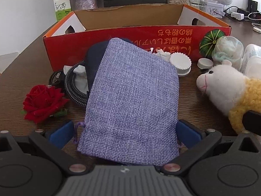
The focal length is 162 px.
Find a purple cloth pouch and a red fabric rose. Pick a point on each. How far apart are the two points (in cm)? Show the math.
Purple cloth pouch: at (133, 101), depth ≈ 15.4 cm
Red fabric rose: at (43, 100), depth ≈ 17.1 cm
Offset across the image ≈ 10.3 cm
Depth offset = 17.1 - 15.4 = 1.7 cm
Total distance = √(offset across the image² + depth offset²) = √(10.3² + 1.7²) = 10.4 cm
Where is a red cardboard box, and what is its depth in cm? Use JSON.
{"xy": [127, 35], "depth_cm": 23.5}
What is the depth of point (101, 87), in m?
0.160
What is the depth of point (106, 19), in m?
0.435
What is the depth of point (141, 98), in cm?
15.7
